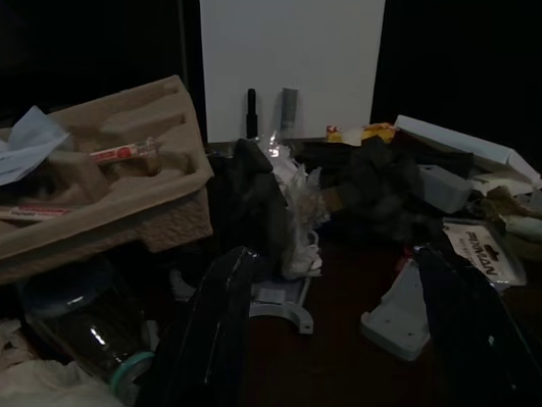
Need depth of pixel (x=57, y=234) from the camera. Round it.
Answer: 26 centimeters
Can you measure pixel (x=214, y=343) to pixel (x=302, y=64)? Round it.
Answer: 80 centimeters
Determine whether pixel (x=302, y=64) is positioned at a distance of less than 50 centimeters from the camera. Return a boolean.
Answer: False
